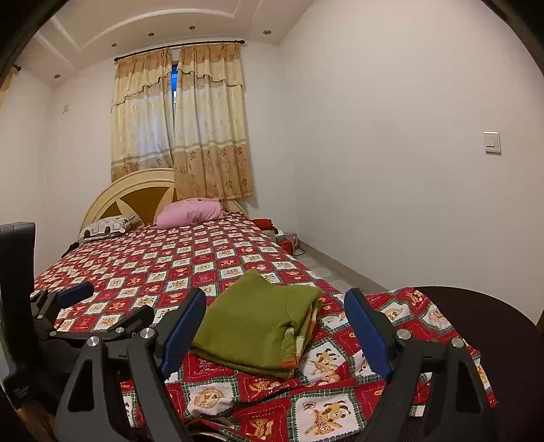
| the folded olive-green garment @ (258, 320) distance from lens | 0.34 m |
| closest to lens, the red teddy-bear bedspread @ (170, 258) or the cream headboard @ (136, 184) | the red teddy-bear bedspread |
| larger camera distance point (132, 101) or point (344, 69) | point (132, 101) |
